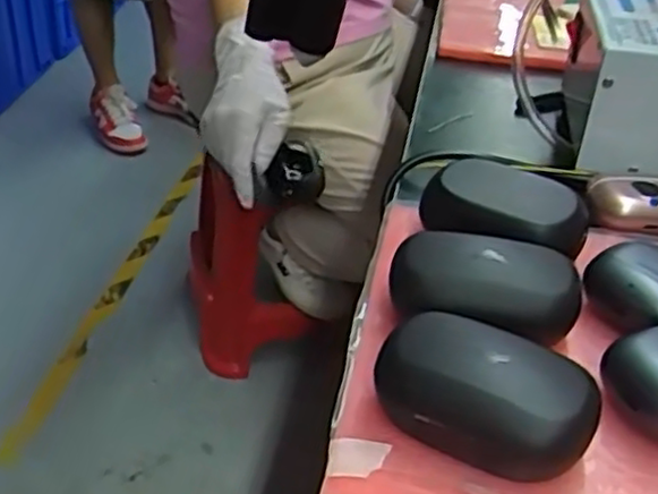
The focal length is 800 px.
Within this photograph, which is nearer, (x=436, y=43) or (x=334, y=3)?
(x=334, y=3)

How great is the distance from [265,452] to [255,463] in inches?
0.97

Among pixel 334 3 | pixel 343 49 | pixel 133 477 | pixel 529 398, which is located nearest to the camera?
pixel 529 398

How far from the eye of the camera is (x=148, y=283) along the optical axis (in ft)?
5.005

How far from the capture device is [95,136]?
2.008m

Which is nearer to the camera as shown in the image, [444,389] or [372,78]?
[444,389]

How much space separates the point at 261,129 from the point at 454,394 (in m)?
0.415

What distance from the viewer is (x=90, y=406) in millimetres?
1311

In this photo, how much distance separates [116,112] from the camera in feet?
6.173

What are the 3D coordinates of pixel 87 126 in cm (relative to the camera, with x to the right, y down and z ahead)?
(-62.2, -31.1, 205.4)

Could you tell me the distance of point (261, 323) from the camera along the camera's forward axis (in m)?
1.333

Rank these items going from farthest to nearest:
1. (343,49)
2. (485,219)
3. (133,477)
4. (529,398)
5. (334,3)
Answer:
(133,477)
(343,49)
(334,3)
(485,219)
(529,398)

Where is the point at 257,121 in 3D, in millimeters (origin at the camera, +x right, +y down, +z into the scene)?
(-60, -106, 675)

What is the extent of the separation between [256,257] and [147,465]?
36.4 centimetres

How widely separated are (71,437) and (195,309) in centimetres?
29.0

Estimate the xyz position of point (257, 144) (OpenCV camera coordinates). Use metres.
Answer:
(-0.061, -0.088, 0.681)

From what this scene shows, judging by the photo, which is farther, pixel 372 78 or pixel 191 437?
pixel 191 437

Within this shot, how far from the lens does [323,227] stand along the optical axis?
1127 millimetres

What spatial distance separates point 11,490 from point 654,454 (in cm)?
105.9

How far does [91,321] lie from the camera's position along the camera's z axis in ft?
4.785

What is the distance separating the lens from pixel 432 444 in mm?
316

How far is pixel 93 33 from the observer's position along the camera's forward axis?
187.9cm

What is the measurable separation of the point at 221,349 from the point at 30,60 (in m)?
1.157
